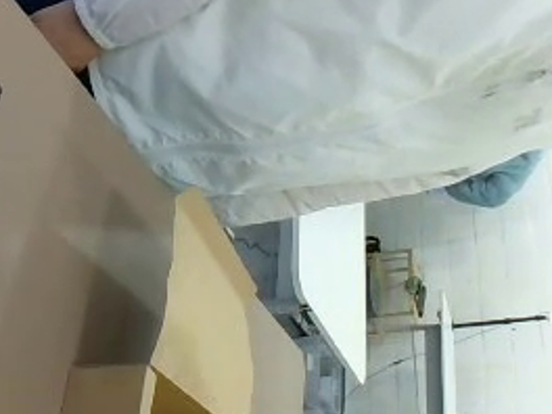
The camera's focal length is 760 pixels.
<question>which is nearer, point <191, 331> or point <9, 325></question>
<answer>point <9, 325></answer>
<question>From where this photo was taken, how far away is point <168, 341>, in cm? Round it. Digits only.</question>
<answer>68</answer>
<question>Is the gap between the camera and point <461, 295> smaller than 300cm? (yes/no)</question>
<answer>No</answer>
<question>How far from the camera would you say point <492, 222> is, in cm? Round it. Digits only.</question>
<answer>463</answer>
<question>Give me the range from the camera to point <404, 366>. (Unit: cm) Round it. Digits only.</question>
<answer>413</answer>
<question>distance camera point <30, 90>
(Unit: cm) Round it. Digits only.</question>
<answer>66</answer>
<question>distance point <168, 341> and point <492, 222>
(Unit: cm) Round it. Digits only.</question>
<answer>421</answer>
